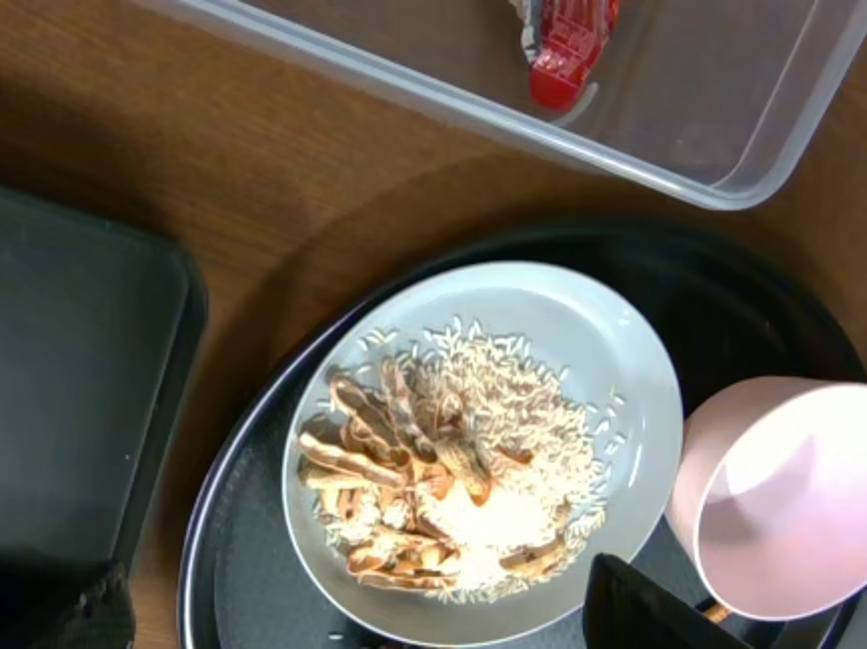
Please identify which of the pinkish bowl at <805, 469> and the white plate at <537, 301> is closest to the gripper fingertips.
Answer: white plate
